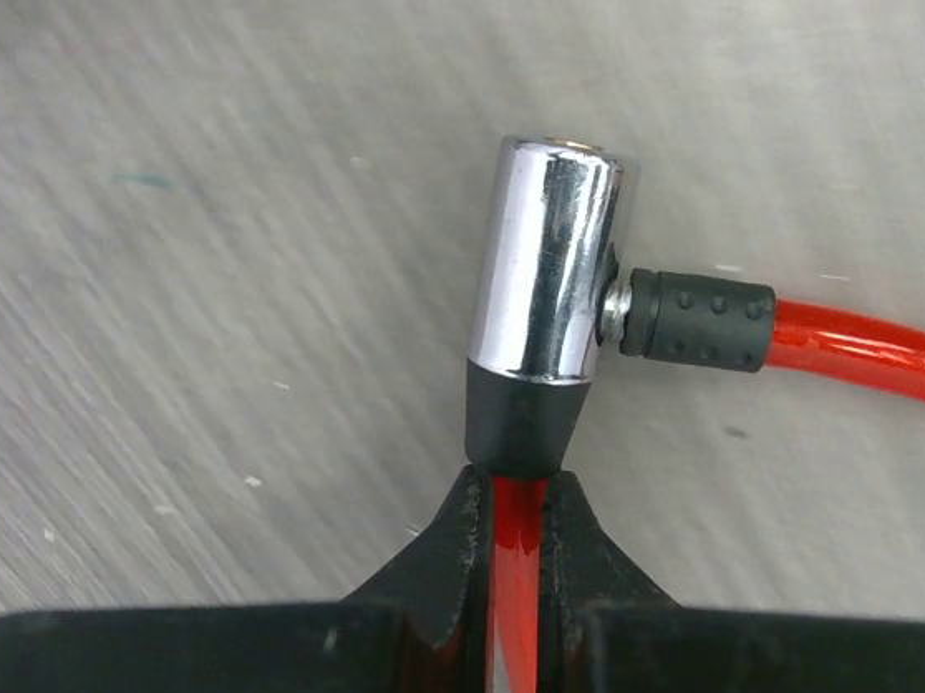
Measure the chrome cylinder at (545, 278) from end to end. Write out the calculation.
Physical size ≈ 4.0 cm
Opposite edges: (525, 380), (572, 143)
Apparent size = √((572 − 525)² + (380 − 143)²) = 242 px
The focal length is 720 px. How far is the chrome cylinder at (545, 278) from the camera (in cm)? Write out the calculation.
Depth = focal length × physical size ÷ apparent size = 720 × 4.0 ÷ 242 = 11.9 cm
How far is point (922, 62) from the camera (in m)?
0.13
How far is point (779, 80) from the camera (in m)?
0.13
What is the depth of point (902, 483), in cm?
15.7
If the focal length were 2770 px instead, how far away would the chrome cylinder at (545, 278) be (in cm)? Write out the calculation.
Depth = focal length × physical size ÷ apparent size = 2770 × 4.0 ÷ 242 = 45.8 cm
